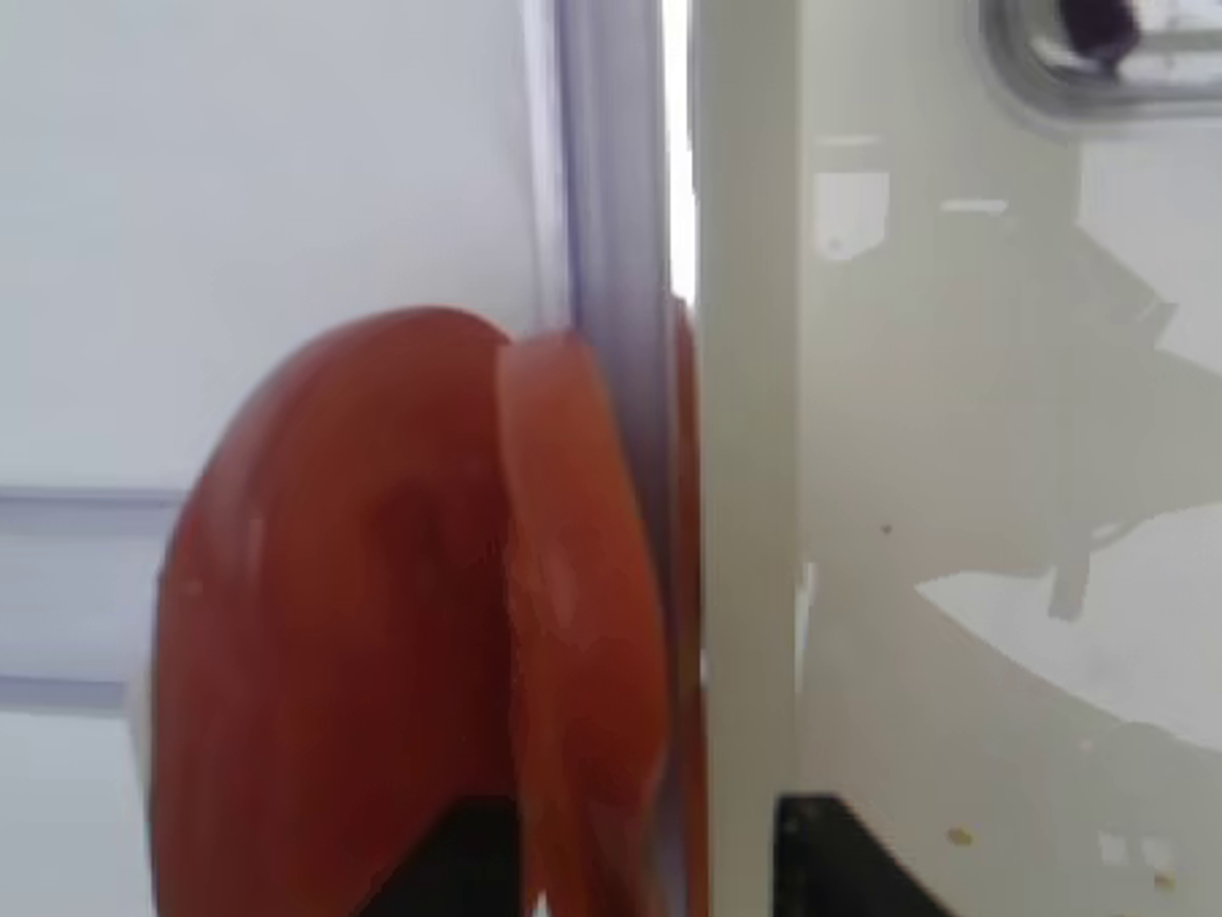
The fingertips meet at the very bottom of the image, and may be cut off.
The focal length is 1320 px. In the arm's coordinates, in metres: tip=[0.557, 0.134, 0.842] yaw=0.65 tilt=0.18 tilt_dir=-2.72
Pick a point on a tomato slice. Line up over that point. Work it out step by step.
Tomato slice: pixel (585, 593)
Going straight down, the gripper lands at: (649, 892)
Offset right in the picture ~ -0.005 m
Offset up in the picture ~ 0.029 m
Picture right, in the arm's axes = (cos(yaw), sin(yaw)) = (cos(0.65), sin(0.65)) = (0.796, 0.605)
Picture up, in the arm's axes = (-sin(yaw), cos(yaw)) = (-0.605, 0.796)
Move = offset right * picture right + offset up * picture up = -0.005 * (0.796, 0.605) + 0.029 * (-0.605, 0.796) = (-0.022, 0.020) m
New position = tip + move = (0.557, 0.134) + (-0.022, 0.020) = (0.535, 0.154) m
Distance to move = sqrt((-0.022)**2 + 0.020**2) = 0.030 m
Lined up to begin with (within 0.02 m)? 0.030 >= 0.02, so no
